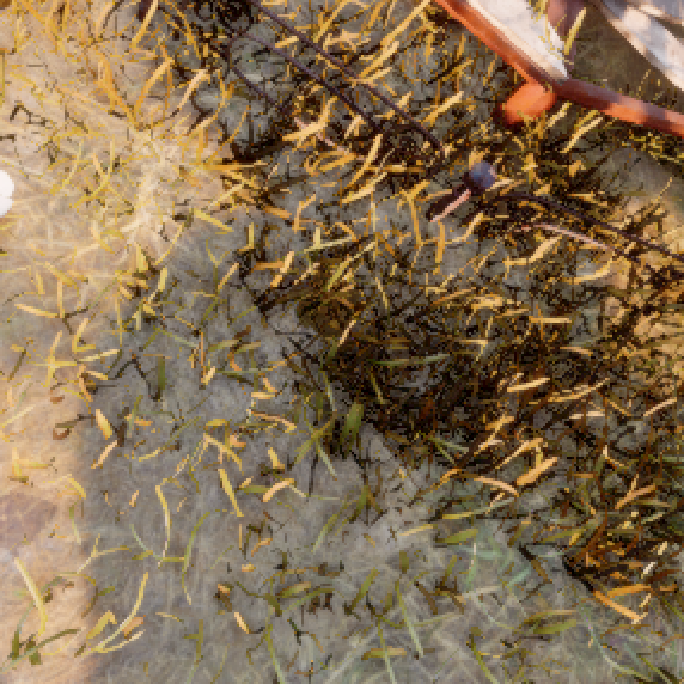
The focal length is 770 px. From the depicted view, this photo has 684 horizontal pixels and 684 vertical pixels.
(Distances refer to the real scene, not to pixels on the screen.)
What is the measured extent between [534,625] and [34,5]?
154 inches

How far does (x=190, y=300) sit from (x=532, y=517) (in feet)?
6.31

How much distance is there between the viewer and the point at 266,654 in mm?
3366

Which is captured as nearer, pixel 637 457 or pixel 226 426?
pixel 226 426

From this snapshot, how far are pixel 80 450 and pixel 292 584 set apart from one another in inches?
41.3

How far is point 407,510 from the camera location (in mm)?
3715

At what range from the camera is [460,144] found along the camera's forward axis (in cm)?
480

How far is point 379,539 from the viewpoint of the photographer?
363 cm

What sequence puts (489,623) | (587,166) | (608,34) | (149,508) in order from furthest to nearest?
1. (608,34)
2. (587,166)
3. (489,623)
4. (149,508)

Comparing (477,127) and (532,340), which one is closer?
(532,340)

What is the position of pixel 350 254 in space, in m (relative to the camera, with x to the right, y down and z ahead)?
(0.06, -0.48, 4.04)

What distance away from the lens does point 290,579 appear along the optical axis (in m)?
3.49

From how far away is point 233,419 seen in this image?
3.63m

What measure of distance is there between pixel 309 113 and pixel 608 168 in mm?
2244

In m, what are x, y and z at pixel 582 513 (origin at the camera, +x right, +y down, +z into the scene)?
(1.23, 0.84, 3.94)

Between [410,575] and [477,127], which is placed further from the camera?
[477,127]

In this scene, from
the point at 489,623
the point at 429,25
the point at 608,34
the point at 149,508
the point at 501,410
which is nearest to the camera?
the point at 149,508

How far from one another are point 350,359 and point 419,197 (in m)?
1.18

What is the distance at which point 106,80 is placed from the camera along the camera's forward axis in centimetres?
374

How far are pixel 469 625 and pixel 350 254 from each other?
184 cm

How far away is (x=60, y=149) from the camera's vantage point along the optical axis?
3778 millimetres

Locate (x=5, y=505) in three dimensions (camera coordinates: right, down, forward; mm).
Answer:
(-1267, 595, 3234)

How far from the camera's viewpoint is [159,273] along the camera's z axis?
144 inches
